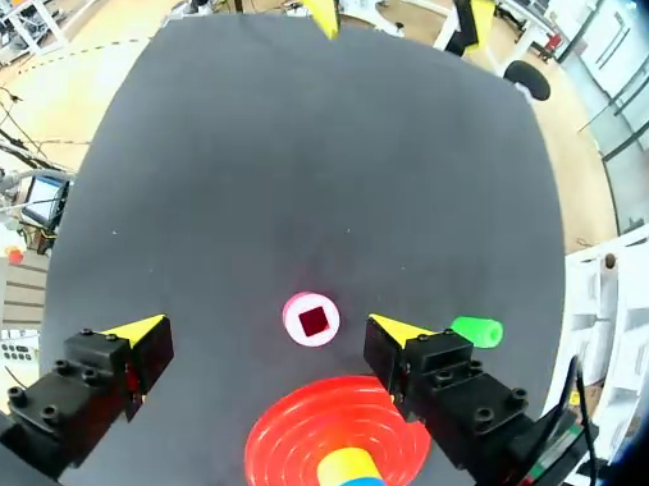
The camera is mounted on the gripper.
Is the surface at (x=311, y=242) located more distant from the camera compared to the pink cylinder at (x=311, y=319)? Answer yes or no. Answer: Yes.
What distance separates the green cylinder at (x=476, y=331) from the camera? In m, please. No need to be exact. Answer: 0.20 m.
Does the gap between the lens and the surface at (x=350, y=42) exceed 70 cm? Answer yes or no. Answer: No.
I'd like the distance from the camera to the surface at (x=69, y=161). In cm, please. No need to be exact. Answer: Close to 87 cm.
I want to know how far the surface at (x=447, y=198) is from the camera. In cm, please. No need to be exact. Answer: Depth: 27 cm.
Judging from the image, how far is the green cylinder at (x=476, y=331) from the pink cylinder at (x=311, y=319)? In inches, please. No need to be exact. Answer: I'd say 6 in.
